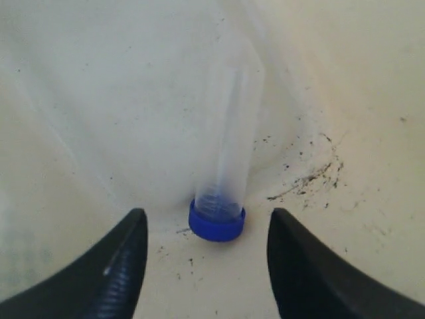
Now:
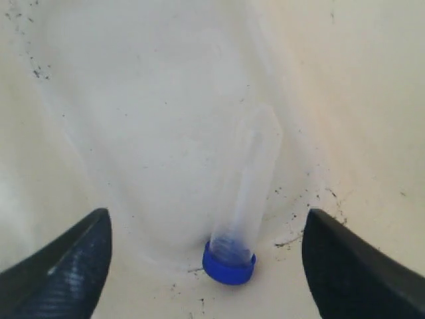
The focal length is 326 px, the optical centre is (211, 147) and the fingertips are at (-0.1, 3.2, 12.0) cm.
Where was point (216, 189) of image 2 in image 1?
[197, 143]
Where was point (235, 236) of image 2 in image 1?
[221, 191]
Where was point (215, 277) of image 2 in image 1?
[203, 236]
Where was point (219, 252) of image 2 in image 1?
[206, 210]
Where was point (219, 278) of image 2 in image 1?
[207, 236]
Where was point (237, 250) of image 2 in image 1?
[224, 205]
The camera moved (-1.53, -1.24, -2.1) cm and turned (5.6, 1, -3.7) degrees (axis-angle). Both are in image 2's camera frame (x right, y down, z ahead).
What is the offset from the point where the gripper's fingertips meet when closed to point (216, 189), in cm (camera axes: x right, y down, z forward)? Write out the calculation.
In image 1: (197, 143)
Lens distortion: small
Corrected for the turn = (197, 143) rotated by (-5.6, -1, 3.7) degrees = (190, 174)
Parallax in x = 190 − 216 = -26 px
Pixels from centre = 190 − 211 = -21 px
Depth = (focal length × move right − pixels from centre × move ahead) ÷ parallax = (326 × (-1.53) − (-21) × (-2.1)) ÷ (-26) = (-498.78 − 44.1) ÷ (-26) = -542.88 ÷ (-26) = 20.9 cm
Right of the camera = (x − centre x) × depth ÷ focal length = (216 − 211) × 20.9 ÷ 326 = 0.3 cm
Down from the camera = (y − centre y) × depth ÷ focal length = (189 − 147) × 20.9 ÷ 326 = 2.7 cm
Offset = (right, down, depth) − fingertips = (0.3, 2.7, 20.9) − (-0.1, 3.2, 12.0) = (0.4, -0.5, 8.9) cm
Is that point where the fingertips would close? no
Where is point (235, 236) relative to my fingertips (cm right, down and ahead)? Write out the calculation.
In image 1: (221, 191)
Lens distortion: small
Corrected for the turn = (221, 191) rotated by (-5.6, -1, 3.7) degrees = (211, 224)
Parallax in x = 211 − 235 = -24 px
Pixels from centre = 211 − 211 = 0 px
Depth = (focal length × move right − pixels from centre × move ahead) ÷ parallax = (326 × (-1.53) − 0 × (-2.1)) ÷ (-24) = (-498.78 − 0) ÷ (-24) = -498.78 ÷ (-24) = 20.8 cm
Right of the camera = (x − centre x) × depth ÷ focal length = (235 − 211) × 20.8 ÷ 326 = 1.5 cm
Down from the camera = (y − centre y) × depth ÷ focal length = (236 − 147) × 20.8 ÷ 326 = 5.7 cm
Offset = (right, down, depth) − fingertips = (1.5, 5.7, 20.8) − (-0.1, 3.2, 12.0) = (1.6, 2.5, 8.8) cm
Is that point where the fingertips would close? no
